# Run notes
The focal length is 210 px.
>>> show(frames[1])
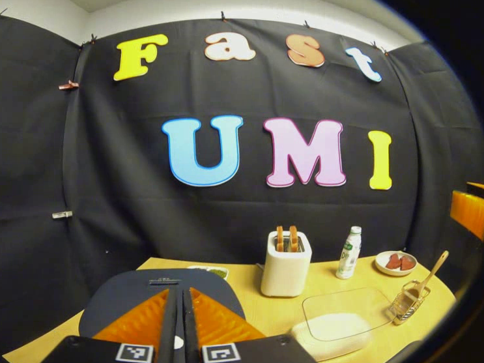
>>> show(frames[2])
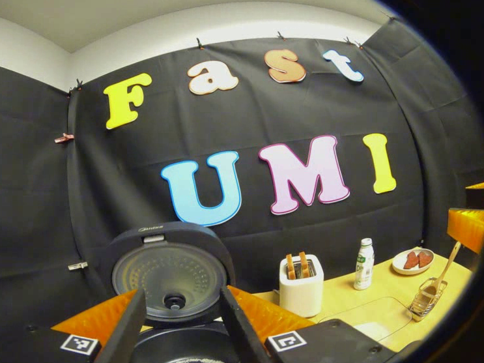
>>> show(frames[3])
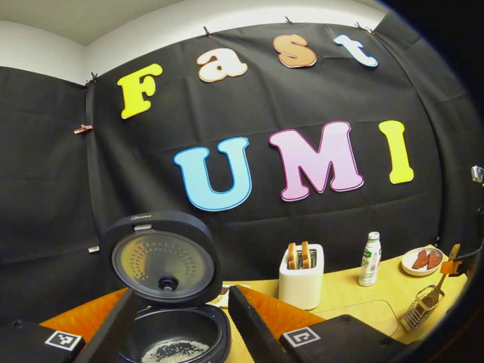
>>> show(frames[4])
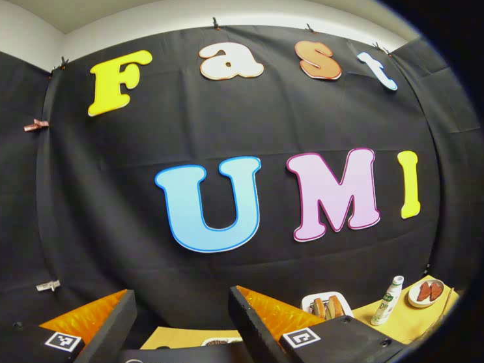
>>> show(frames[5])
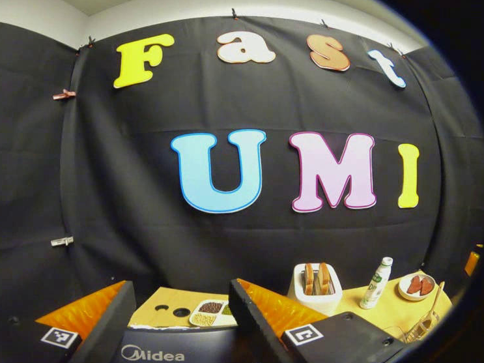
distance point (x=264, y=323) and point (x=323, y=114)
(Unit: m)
About 0.795 m.
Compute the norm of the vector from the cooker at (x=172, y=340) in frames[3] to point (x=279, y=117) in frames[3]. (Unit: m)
About 0.932 m.
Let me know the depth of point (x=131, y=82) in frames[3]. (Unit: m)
About 0.926 m.
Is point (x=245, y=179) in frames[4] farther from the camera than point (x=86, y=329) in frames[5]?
Yes.
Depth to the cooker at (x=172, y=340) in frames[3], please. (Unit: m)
About 0.333 m.
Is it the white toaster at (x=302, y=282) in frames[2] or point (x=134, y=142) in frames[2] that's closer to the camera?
The white toaster at (x=302, y=282) in frames[2].
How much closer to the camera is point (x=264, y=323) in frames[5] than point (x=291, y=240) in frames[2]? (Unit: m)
0.739 m.
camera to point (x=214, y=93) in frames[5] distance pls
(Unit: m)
About 0.723 m.
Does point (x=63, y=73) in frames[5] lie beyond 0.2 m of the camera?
Yes.
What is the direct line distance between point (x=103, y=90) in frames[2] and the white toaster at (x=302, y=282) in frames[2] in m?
About 1.355 m.
